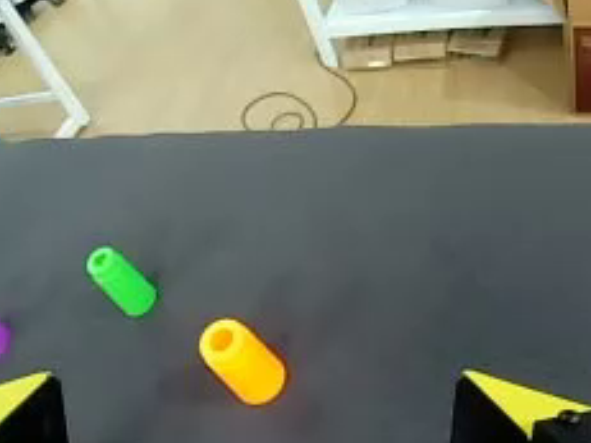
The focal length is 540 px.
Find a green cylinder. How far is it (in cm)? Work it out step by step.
Location: (111, 272)
Endpoints: (92, 252), (148, 308)
Apparent size = √((148 - 92)² + (308 - 252)²) = 79 px
Real size ≈ 5.9 cm
Depth = focal length × real size / apparent size = 540 × 5.9 / 79 = 40.3 cm
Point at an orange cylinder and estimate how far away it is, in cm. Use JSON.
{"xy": [246, 364], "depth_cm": 29.1}
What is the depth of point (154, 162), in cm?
51.5
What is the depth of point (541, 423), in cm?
8.2
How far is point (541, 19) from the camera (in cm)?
150.7
